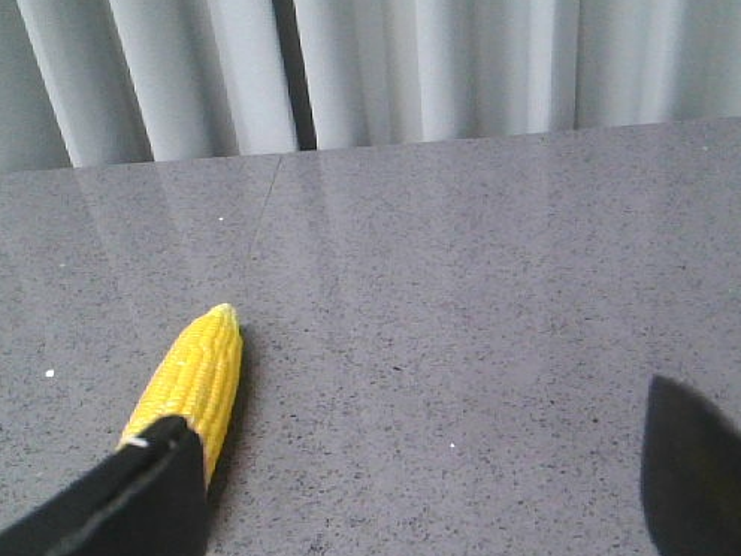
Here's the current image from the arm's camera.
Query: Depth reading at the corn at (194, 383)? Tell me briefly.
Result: Around 0.404 metres.
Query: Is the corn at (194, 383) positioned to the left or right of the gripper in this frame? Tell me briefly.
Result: Confirmed: left.
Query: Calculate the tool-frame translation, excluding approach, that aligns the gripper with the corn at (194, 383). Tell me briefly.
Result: It's 0.125 metres to the left and 0.133 metres down.
